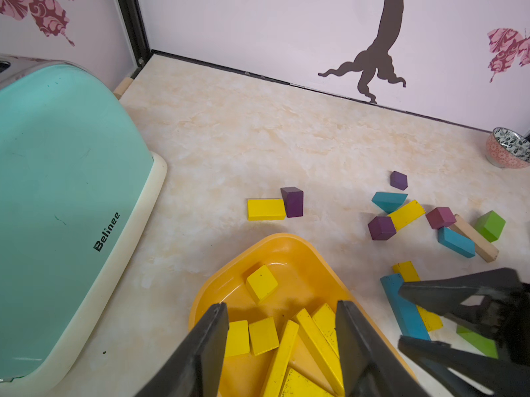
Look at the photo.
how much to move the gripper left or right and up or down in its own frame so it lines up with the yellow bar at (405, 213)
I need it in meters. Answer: 0.234 right, 0.135 down
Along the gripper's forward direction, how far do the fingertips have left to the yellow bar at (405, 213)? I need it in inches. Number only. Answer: 11.3
